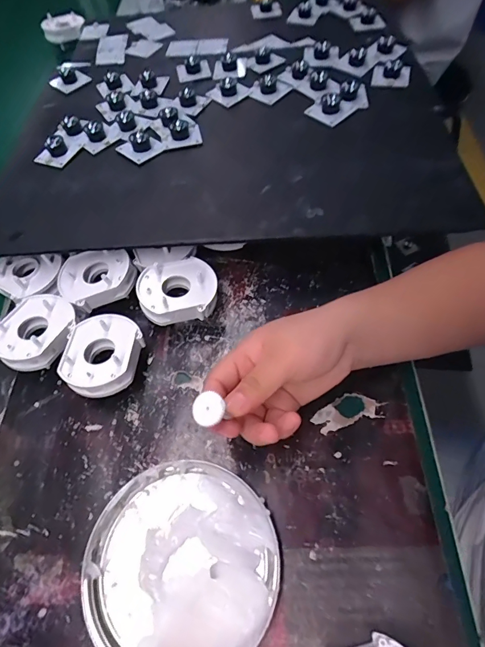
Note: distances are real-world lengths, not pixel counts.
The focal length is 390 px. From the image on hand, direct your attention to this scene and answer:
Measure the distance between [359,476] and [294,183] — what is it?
276 millimetres

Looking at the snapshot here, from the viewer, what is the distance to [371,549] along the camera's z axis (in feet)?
0.875

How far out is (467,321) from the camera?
1.042 ft

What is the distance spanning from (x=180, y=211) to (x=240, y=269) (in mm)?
82

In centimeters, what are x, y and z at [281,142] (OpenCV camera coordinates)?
(4.3, -19.9, 43.4)

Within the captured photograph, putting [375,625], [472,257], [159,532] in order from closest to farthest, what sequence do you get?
[375,625]
[159,532]
[472,257]

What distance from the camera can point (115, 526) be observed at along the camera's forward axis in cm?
28.7

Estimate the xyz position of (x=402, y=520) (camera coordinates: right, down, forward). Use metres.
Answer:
(0.111, 0.137, 0.274)

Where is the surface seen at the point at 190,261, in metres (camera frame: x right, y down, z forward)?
(-0.049, -0.058, 0.370)

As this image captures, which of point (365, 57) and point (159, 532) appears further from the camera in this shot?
point (365, 57)

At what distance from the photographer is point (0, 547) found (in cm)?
28.5

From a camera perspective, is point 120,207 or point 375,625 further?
point 120,207

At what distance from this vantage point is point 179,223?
0.365 m

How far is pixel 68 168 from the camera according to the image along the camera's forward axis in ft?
1.410

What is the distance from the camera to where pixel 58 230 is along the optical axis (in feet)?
1.225

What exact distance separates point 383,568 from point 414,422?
0.105 metres

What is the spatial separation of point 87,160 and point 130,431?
305 mm

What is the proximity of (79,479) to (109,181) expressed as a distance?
289 mm

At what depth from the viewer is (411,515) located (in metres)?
0.275

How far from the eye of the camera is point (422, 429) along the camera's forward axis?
0.305 meters

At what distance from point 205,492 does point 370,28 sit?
0.681 m

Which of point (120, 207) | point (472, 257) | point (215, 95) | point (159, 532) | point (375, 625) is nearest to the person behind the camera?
point (375, 625)

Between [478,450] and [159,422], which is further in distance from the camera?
[478,450]
